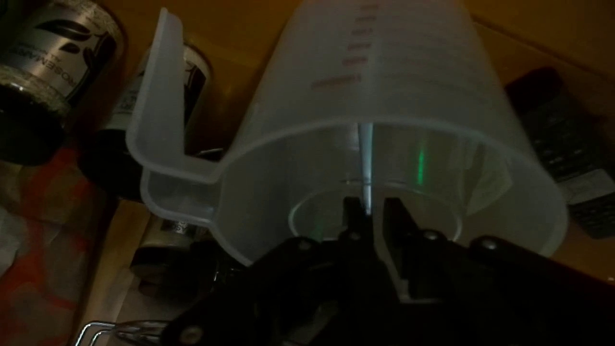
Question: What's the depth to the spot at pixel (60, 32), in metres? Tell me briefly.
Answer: Seen from the camera, the spot at pixel (60, 32) lies at a depth of 0.183 m.

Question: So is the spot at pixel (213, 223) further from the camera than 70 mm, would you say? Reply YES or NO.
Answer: YES

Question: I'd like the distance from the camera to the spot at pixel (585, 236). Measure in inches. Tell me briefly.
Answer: The spot at pixel (585, 236) is at a depth of 13.6 in.

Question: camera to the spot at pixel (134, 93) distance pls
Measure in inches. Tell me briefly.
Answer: In camera coordinates, the spot at pixel (134, 93) has a depth of 7.1 in.

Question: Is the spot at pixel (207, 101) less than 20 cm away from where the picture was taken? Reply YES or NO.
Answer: NO

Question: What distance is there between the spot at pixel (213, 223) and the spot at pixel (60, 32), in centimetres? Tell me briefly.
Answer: Straight-line distance, the spot at pixel (213, 223) to the spot at pixel (60, 32): 13.6 cm.

